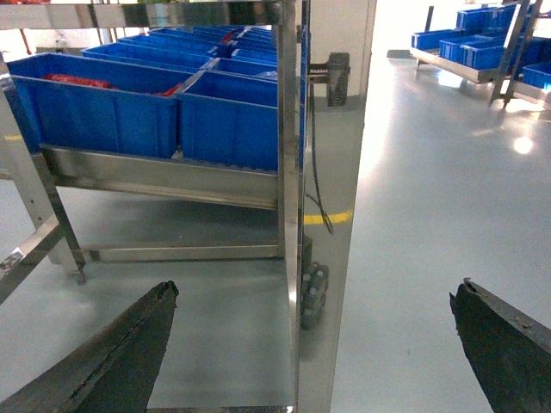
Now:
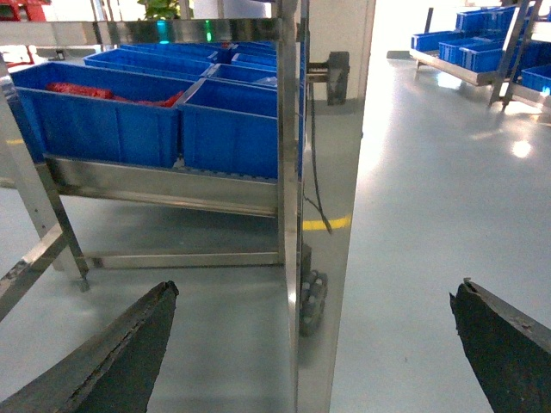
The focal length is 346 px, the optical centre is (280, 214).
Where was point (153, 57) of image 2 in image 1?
[152, 51]
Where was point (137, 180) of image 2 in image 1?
[135, 171]
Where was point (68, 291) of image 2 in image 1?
[64, 284]
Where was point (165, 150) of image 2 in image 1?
[163, 140]
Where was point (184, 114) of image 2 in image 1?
[183, 104]
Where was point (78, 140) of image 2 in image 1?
[75, 130]
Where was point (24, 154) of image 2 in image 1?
[19, 142]
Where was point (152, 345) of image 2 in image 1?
on the gripper
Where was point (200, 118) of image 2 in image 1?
[199, 108]
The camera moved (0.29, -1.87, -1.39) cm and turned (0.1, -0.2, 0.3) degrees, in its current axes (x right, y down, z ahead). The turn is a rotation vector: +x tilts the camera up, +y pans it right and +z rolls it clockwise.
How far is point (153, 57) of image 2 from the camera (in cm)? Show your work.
Same point in image 1: (152, 51)
Lens distortion: small
Corrected for the turn = (152, 51) rotated by (-0.1, 0.2, -0.3) degrees = (153, 53)
Disparity in y = 53 - 57 = -4 px, too small to triangulate
Depth ~ 148.9 cm
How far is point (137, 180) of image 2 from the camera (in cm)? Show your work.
Same point in image 1: (135, 171)
Lens distortion: small
Corrected for the turn = (135, 171) rotated by (-0.1, 0.2, -0.3) degrees = (136, 172)
Disparity in y = 172 - 180 = -8 px, too small to triangulate
Depth ~ 90.0 cm
